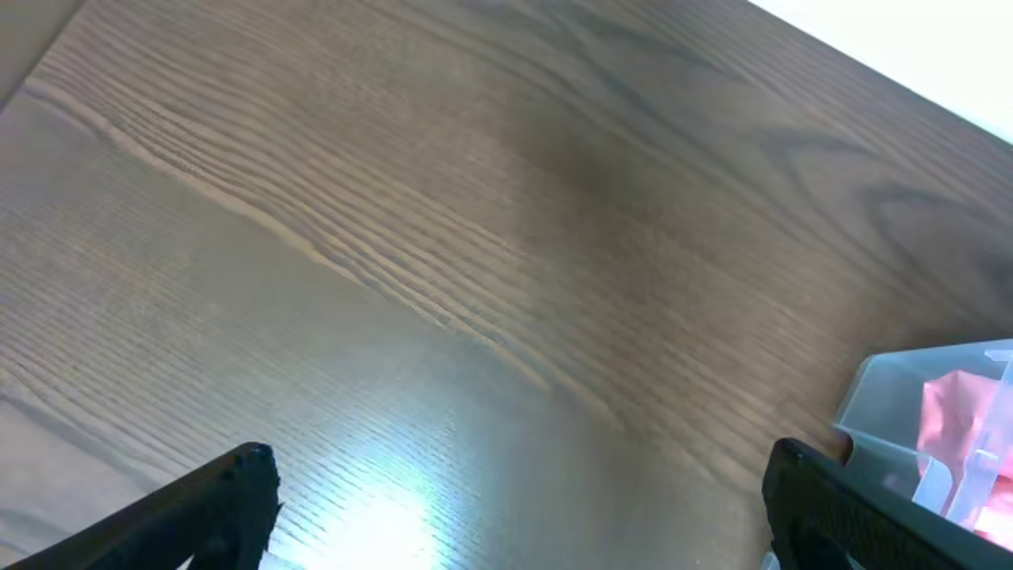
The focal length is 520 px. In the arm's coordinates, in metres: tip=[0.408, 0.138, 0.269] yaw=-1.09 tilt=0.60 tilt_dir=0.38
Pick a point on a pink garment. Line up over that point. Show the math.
Pink garment: pixel (958, 396)
Spot straight below the gripper: (479, 387)
Offset right in the picture ≈ 0.305 m
Offset up in the picture ≈ 0.000 m
Picture right, in the arm's axes = (cos(yaw), sin(yaw)) = (cos(-1.09), sin(-1.09)) = (0.462, -0.887)
Picture up, in the arm's axes = (-sin(yaw), cos(yaw)) = (0.887, 0.462)
Move = offset right × picture right + offset up × picture up = 0.305 × (0.462, -0.887) + 0.000 × (0.887, 0.462) = (0.141, -0.271) m
Goal = tip + move = (0.408, 0.138) + (0.141, -0.271) = (0.549, -0.133) m
Length of the move = √(0.141² + (-0.271)²) = 0.305 m
Lined up to begin with (within 0.02 m)? 0.305 ≥ 0.02, so no
